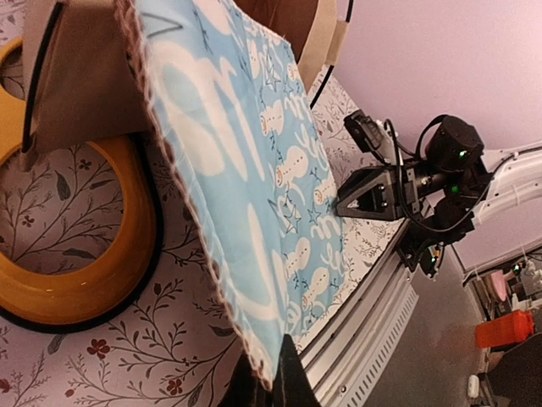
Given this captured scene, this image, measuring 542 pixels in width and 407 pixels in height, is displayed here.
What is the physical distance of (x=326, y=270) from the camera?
339mm

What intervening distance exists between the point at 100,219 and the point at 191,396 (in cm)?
19.2

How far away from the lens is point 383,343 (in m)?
0.39

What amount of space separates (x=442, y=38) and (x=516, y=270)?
1.01 meters

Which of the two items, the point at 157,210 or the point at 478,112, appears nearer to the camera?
the point at 157,210

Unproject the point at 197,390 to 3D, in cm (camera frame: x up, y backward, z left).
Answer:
(-18.1, -22.8, 6.7)

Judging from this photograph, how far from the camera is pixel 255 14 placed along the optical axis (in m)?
0.41

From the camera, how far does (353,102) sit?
29.00 inches

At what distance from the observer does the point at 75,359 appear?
0.593 feet

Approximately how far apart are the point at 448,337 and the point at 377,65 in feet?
2.35

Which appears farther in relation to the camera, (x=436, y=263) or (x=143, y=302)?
(x=436, y=263)

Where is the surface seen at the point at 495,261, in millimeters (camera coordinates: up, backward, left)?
(-180, -648, -662)

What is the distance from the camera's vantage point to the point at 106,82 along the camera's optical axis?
0.601ft

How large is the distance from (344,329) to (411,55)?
0.68m

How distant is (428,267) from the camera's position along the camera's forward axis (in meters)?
0.57

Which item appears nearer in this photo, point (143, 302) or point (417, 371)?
point (143, 302)

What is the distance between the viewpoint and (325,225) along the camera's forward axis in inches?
13.25
